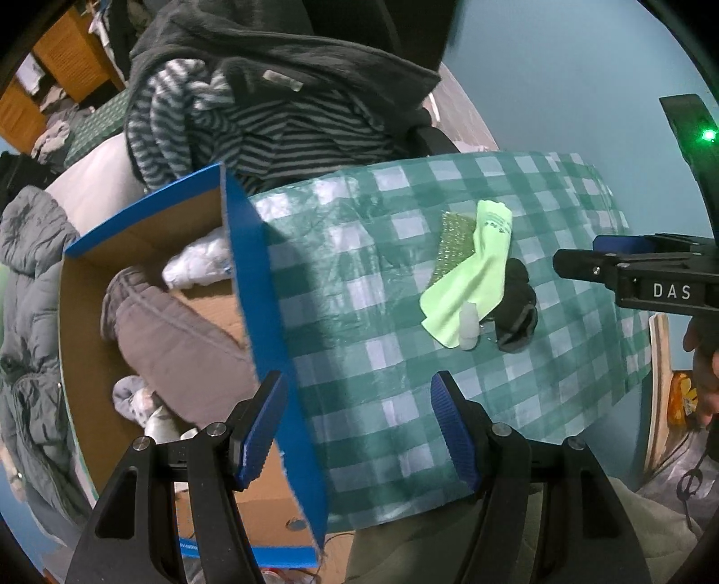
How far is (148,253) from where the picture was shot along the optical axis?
0.789ft

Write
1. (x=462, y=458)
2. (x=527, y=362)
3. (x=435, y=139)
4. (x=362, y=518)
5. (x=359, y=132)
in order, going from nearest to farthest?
(x=462, y=458) < (x=362, y=518) < (x=527, y=362) < (x=435, y=139) < (x=359, y=132)

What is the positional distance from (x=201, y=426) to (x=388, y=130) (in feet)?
1.679

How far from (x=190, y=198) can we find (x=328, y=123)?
0.311 metres

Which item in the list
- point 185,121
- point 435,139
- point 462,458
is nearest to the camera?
point 462,458

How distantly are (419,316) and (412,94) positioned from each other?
349mm

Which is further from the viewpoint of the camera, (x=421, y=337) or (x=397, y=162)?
(x=397, y=162)

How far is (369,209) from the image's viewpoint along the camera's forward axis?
0.281m

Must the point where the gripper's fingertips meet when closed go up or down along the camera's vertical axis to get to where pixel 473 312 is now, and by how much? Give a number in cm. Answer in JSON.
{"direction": "up", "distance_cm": 2.5}

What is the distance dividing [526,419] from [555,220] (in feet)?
0.833

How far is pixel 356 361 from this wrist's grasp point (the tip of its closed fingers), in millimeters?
127

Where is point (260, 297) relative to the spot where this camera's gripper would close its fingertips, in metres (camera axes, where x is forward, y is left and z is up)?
(0.072, 0.074, 0.039)

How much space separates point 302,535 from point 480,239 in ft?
1.033

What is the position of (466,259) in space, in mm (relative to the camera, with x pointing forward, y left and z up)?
(260, -109, 44)

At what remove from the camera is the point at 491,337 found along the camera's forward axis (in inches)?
10.28

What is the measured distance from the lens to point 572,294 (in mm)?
270

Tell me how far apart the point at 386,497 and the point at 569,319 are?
0.963 ft

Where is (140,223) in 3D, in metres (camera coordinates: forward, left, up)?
(0.187, 0.200, 0.073)

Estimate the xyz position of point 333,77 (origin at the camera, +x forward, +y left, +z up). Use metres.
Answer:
(0.293, 0.035, 0.320)

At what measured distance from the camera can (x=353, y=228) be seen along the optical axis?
10.91 inches

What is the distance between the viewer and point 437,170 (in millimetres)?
292

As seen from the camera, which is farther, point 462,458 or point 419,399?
point 419,399

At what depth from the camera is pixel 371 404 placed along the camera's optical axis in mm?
249

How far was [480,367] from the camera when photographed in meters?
0.256

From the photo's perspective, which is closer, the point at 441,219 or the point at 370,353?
the point at 370,353

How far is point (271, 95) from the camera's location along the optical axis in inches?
12.15

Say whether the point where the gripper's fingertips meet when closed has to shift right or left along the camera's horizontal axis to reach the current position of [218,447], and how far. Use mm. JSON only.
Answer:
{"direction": "left", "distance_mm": 42}
